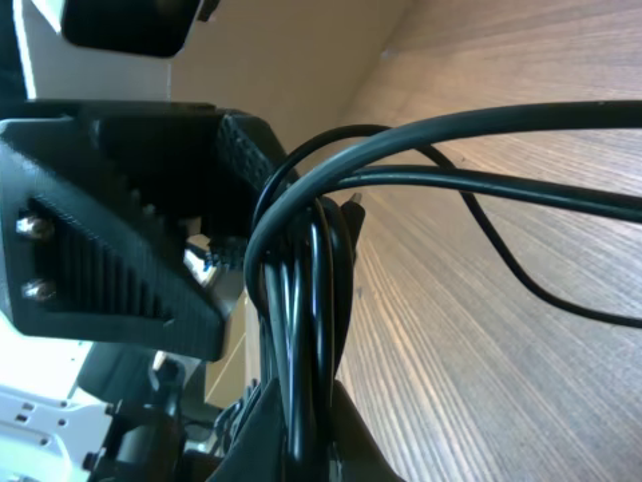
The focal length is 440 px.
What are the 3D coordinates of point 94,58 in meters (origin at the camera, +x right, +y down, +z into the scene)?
(-0.070, -0.056, 0.130)

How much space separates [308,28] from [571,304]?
672 mm

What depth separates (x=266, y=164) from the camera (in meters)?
0.15

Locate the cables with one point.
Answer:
[306,268]

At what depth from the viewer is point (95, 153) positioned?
0.359 ft

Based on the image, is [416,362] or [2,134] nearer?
[2,134]

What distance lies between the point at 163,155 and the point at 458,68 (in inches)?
16.80

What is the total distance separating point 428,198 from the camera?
1.355ft

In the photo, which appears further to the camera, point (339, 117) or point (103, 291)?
point (339, 117)

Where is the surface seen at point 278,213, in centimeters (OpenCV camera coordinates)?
(-0.8, -0.5, 8.2)

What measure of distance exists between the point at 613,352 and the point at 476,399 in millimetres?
82

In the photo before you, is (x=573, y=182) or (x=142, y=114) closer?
(x=142, y=114)

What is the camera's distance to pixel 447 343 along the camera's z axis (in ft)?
1.00

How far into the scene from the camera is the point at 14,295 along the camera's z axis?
11.1 cm

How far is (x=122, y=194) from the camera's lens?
0.342 ft

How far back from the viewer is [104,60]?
0.434ft

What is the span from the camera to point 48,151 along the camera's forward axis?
0.10 meters

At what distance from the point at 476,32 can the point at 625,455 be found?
44.3cm
